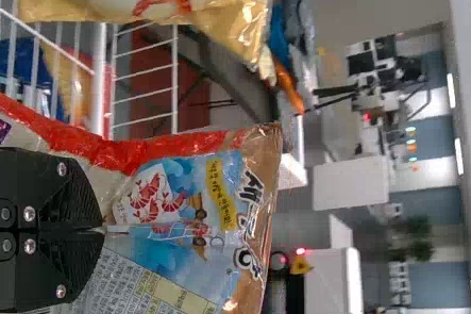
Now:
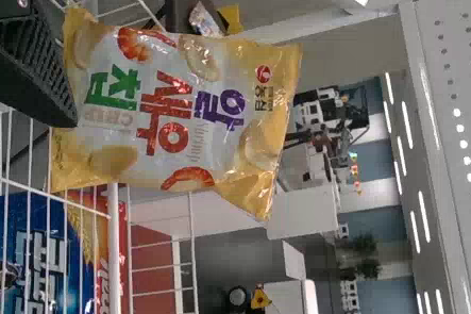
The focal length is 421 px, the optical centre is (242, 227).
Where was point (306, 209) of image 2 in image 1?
[356, 180]
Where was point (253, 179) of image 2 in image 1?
[236, 6]
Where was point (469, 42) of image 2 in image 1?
out of view
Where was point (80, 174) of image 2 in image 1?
[51, 0]
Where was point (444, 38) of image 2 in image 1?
out of view
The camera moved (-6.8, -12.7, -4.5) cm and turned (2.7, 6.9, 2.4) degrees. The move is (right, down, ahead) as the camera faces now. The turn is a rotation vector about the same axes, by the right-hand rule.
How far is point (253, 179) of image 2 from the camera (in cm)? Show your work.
In image 1: (236, 6)
Lens distortion: small
With the camera's turn undone = (236, 6) rotated by (-2.7, -6.9, -2.4) degrees = (177, 30)
Disparity in y = 30 - 179 = -149 px
Pixels from centre = 30 - 227 = -197 px
Depth = (focal length * move down - pixels from centre * move ahead) / disparity = (421 * (-12.7) - (-197) * (-4.5)) / (-149) = (-5346.7 - 886.5) / (-149) = -6233.2 / (-149) = 41.8 cm
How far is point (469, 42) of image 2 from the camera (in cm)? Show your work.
In image 1: out of view, so can't triangulate
Depth by eye ≈ 39.3 cm
